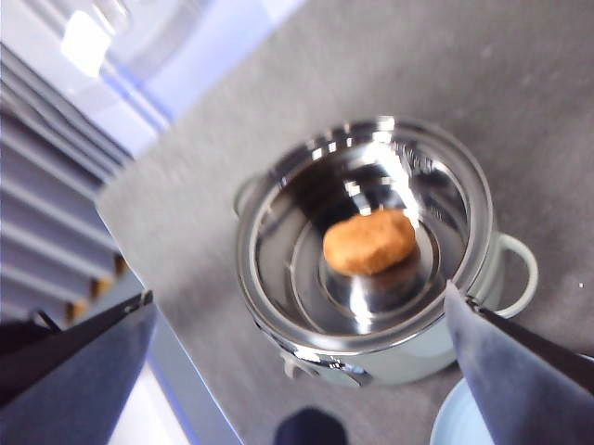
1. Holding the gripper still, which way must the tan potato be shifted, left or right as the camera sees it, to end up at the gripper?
left
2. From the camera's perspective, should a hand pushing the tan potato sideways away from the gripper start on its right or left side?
left
